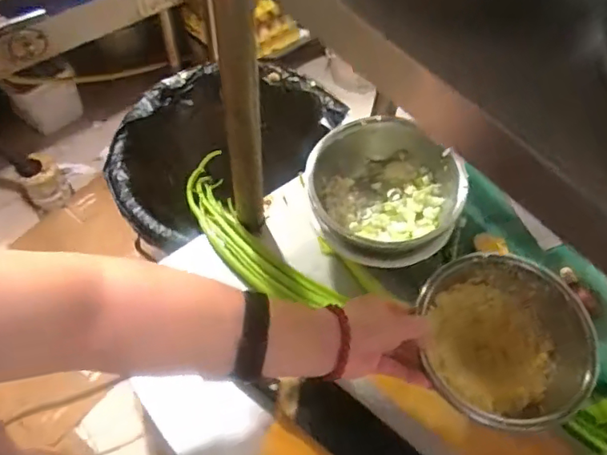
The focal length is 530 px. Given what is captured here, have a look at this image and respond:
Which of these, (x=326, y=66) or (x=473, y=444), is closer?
(x=473, y=444)

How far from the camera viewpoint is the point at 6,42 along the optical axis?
4.462ft

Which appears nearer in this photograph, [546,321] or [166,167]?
[546,321]

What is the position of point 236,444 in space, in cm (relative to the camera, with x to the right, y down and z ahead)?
(-7.7, 24.9, 60.4)

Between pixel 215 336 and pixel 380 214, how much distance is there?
14.09 inches

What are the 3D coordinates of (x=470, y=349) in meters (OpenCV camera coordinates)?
(0.182, 0.133, 0.575)

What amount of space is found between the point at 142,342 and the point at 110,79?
1.58 m

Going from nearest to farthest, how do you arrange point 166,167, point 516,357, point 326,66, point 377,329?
point 377,329 < point 516,357 < point 166,167 < point 326,66

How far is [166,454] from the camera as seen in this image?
1304mm

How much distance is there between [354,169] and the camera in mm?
766

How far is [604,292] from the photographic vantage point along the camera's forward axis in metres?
0.65

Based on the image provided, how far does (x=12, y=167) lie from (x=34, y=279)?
1.52 metres

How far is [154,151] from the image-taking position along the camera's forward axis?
3.996 ft

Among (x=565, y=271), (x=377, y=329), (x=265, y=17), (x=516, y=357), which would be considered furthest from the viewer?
(x=265, y=17)

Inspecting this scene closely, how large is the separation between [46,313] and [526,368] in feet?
1.55

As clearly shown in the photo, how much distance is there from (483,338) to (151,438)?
1.01m

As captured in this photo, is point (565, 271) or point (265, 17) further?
point (265, 17)

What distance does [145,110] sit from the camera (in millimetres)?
1109

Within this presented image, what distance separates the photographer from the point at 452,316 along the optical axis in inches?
22.96

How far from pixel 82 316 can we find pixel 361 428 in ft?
1.20

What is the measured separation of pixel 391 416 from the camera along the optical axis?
0.60 meters

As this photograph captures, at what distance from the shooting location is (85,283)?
35.3 cm

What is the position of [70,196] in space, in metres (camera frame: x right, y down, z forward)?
(-0.764, -0.101, 1.728)
